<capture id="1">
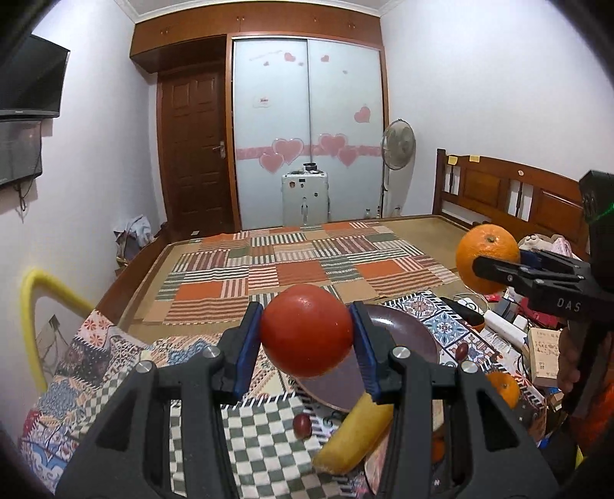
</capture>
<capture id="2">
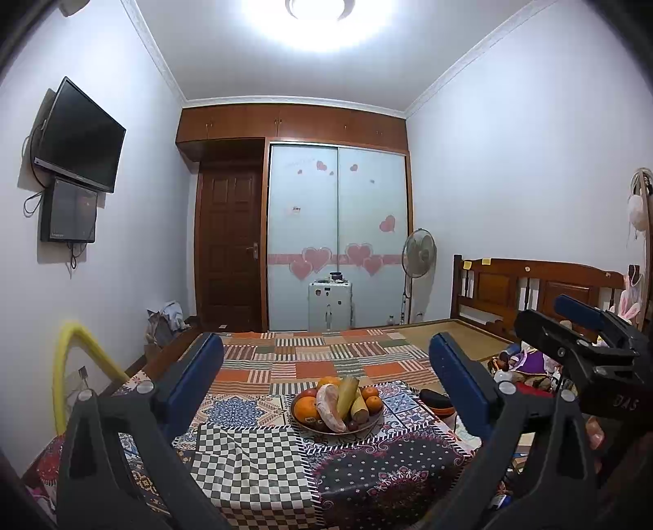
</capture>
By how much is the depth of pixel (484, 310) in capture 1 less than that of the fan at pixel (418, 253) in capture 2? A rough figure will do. 1.46 m.
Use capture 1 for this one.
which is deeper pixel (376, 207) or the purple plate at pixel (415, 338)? Pixel (376, 207).
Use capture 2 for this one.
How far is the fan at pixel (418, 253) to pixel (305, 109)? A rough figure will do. Around 1.89 m.
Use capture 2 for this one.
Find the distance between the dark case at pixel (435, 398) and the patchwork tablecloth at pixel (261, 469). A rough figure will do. Around 0.54 m.
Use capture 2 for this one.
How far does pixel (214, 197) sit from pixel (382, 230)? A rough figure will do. Around 2.03 m.
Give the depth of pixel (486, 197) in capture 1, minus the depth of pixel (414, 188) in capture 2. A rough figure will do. -1.38 m.
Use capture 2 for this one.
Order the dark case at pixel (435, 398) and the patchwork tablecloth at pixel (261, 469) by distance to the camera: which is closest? The patchwork tablecloth.
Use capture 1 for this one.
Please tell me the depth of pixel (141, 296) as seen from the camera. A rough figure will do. Around 0.74 m.
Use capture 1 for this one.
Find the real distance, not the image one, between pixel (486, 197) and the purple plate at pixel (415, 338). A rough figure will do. Around 1.35 m.
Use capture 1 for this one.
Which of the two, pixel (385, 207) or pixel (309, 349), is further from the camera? Pixel (385, 207).
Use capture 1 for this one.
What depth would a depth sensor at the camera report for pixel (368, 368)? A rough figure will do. Around 0.08 m.
